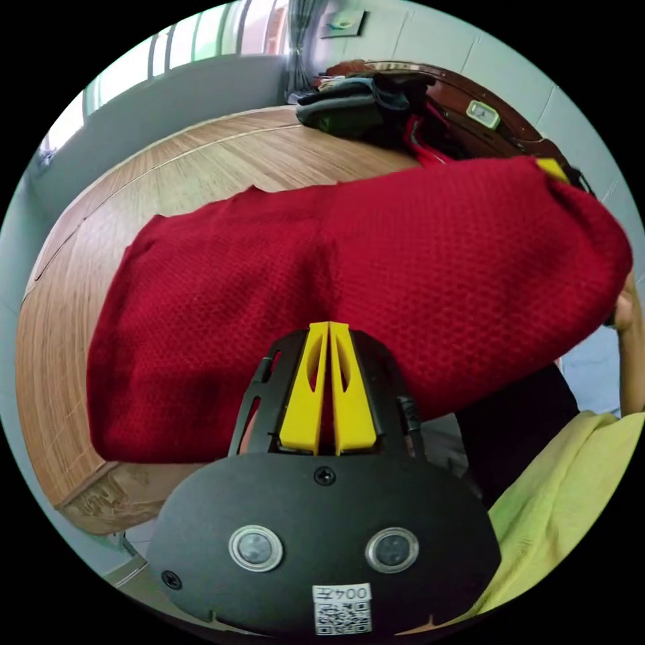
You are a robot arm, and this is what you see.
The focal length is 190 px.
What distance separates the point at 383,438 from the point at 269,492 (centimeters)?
Best guess: 4.3 centimeters.
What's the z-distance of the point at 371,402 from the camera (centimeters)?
7.4 centimeters or so.
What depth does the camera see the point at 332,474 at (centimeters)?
Around 4.7 centimeters.
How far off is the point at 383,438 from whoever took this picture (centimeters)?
6.1 centimeters or so.
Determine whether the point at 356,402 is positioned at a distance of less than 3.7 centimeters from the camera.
no
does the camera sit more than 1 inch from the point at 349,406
yes
